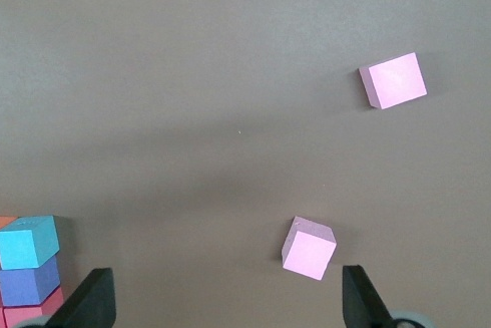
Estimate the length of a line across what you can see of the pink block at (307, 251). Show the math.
True span ≈ 7.6 cm
Edge pixels: (300, 272), (317, 223)
Span in pixels = √((317 − 300)² + (272 − 223)²) = 52 px
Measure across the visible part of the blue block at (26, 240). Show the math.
True span ≈ 7.7 cm
Edge pixels: (23, 218), (31, 267)
Span in pixels = √((31 − 23)² + (267 − 218)²) = 50 px
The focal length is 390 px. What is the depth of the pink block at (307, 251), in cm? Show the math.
Distance = focal length × true span / span in pixels = 390 × 7.6 / 52 = 57.0 cm
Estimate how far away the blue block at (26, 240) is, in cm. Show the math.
Distance = focal length × true span / span in pixels = 390 × 7.7 / 50 = 60.1 cm
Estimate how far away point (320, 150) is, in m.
0.589
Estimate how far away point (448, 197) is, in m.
0.589
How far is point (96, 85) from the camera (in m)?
0.591
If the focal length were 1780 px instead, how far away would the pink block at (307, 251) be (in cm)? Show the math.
Distance = focal length × true span / span in pixels = 1780 × 7.6 / 52 = 260.2 cm
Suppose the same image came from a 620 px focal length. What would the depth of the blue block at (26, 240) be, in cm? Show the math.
Distance = focal length × true span / span in pixels = 620 × 7.7 / 50 = 95.5 cm
